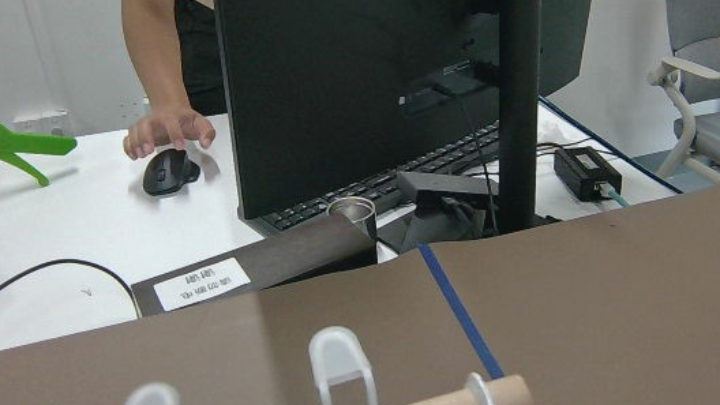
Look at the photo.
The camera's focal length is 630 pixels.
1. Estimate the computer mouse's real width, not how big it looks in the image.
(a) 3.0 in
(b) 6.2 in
(a)
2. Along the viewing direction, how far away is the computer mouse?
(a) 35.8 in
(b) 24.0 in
(a)
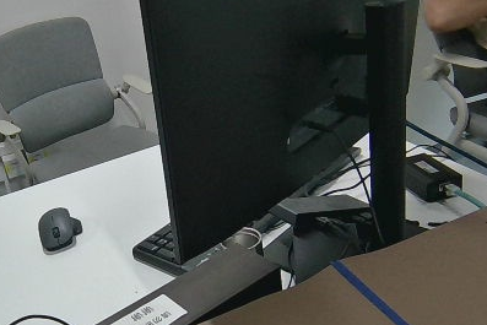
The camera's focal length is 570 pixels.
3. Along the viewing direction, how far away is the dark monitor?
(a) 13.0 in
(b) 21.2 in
(b)
